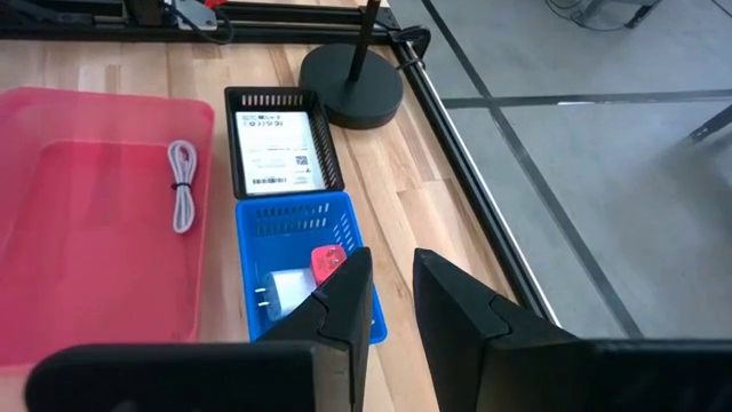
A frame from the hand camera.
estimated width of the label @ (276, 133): 79 millimeters.
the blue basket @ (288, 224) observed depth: 396 millimeters.
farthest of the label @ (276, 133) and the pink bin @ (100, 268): The label.
